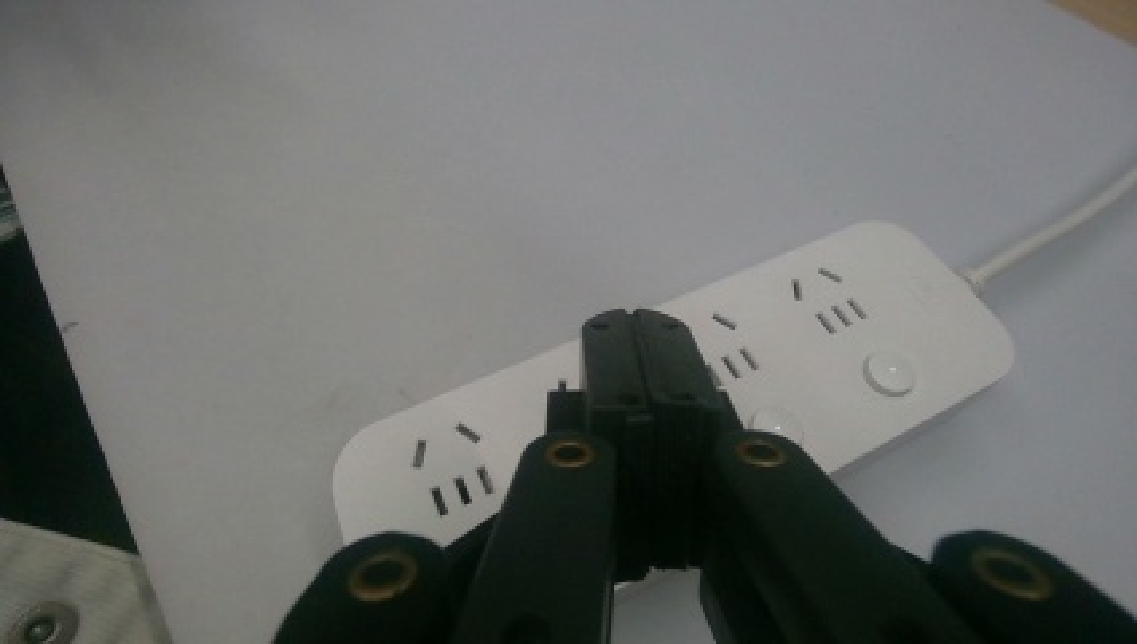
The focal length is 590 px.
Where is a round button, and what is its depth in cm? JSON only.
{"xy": [888, 374], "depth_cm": 17.1}
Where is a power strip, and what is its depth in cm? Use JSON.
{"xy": [851, 339], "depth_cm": 17.8}
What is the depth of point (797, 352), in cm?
17.5
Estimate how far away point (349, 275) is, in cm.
22.1
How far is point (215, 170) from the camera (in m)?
0.246
